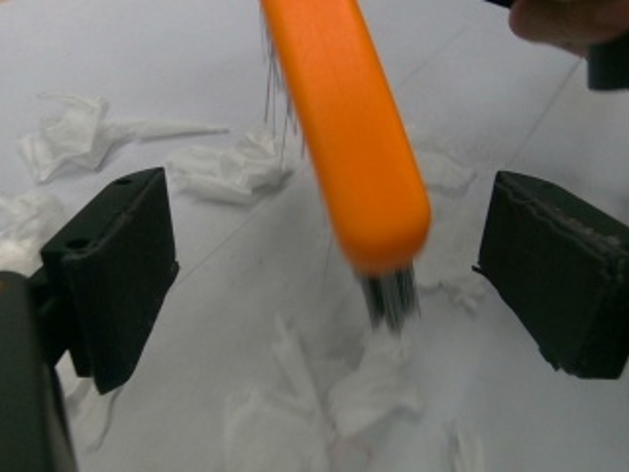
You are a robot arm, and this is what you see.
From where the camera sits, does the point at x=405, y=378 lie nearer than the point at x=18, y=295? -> nope
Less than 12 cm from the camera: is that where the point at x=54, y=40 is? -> nope
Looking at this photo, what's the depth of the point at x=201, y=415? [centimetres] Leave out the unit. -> 16.2
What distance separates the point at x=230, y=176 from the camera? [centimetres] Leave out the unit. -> 23.6
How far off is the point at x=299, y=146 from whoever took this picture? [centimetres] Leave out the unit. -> 25.8
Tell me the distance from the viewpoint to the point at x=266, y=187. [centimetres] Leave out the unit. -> 23.4
